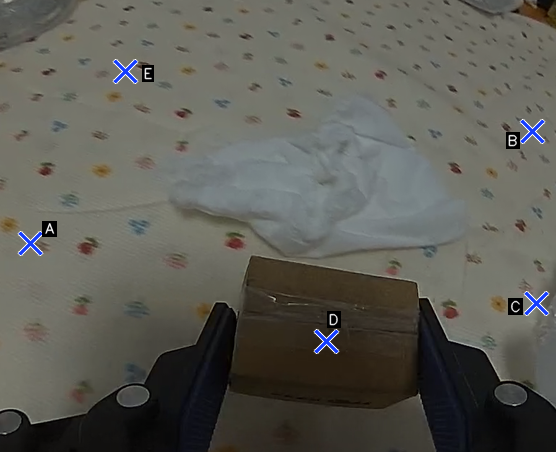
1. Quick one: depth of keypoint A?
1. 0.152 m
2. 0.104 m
1. 0.152 m
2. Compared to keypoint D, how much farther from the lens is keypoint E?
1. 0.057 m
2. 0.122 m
2. 0.122 m
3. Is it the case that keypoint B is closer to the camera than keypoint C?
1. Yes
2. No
2. No
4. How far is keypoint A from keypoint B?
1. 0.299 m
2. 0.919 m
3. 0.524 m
1. 0.299 m
